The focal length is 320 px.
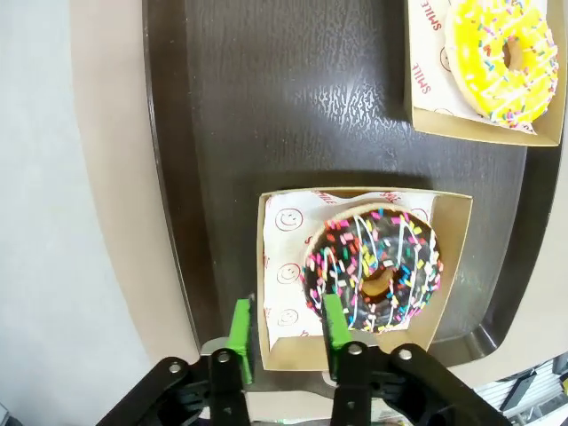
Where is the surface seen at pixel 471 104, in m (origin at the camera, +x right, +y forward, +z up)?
(0.116, 0.165, 0.069)

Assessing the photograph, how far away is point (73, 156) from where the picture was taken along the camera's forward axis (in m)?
0.200

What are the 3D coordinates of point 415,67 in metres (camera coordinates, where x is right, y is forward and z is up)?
(0.081, 0.171, 0.092)

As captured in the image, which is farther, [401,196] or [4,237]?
[4,237]

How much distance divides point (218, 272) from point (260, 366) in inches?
4.13

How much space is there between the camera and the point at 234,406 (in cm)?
7.8

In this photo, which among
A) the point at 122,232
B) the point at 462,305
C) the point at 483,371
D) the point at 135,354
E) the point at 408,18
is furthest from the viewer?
the point at 483,371

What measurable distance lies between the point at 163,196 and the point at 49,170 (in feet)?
0.377

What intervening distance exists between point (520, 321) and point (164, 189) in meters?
0.375

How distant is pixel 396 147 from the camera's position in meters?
0.199

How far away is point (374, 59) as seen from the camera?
0.177 meters

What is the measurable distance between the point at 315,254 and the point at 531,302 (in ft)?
0.888

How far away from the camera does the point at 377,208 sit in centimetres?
18.3

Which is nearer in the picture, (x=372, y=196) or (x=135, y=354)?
(x=372, y=196)

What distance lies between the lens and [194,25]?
0.167m

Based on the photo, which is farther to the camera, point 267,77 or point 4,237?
point 4,237

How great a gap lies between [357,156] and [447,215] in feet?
0.240

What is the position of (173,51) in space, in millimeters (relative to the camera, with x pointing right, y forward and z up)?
(-66, 167, 100)

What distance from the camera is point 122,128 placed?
0.637 feet

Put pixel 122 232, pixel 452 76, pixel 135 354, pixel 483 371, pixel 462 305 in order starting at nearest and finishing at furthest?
1. pixel 452 76
2. pixel 122 232
3. pixel 462 305
4. pixel 135 354
5. pixel 483 371

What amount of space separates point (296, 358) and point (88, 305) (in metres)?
0.196

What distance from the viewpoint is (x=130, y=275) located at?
24.0 centimetres

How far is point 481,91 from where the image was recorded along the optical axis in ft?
0.494
